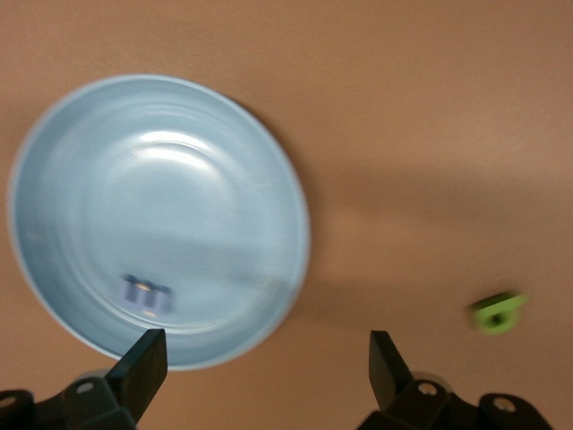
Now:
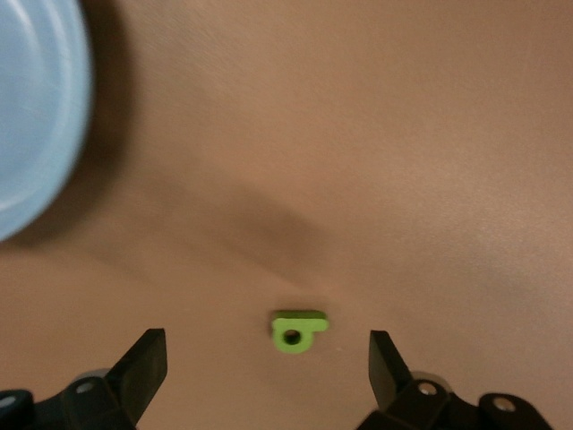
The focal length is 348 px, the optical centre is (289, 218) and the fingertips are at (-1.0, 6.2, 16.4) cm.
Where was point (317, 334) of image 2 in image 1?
[518, 310]
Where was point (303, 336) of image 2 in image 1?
[506, 316]
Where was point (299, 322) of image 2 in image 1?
[498, 306]
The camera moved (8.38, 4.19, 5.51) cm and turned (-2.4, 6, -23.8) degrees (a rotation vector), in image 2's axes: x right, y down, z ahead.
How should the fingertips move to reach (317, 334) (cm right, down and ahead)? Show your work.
Match in image 1: (518, 310)
Lens distortion: small
Corrected for the turn = (518, 310) rotated by (2.4, -6, 23.8) degrees = (418, 362)
Parallax in x = 418 − 317 = 101 px
Pixels from centre = 418 − 289 = 129 px
Depth = (focal length × move right − pixels from centre × move ahead) ÷ parallax = (348 × 8.38 − 129 × 5.51) ÷ 101 = (2916.24 − 710.79) ÷ 101 = 2205.45 ÷ 101 = 21.8 cm
Right of the camera = (x − centre x) × depth ÷ focal length = (317 − 289) × 21.8 ÷ 348 = 1.8 cm
Down from the camera = (y − centre y) × depth ÷ focal length = (334 − 218) × 21.8 ÷ 348 = 7.3 cm
From the fingertips = (right, down, depth) − fingertips = (1.8, 7.3, 21.8) − (-1.0, 6.2, 16.4) = (2.8, 1.1, 5.4) cm
If I closed now, would that point be between the fingertips? no
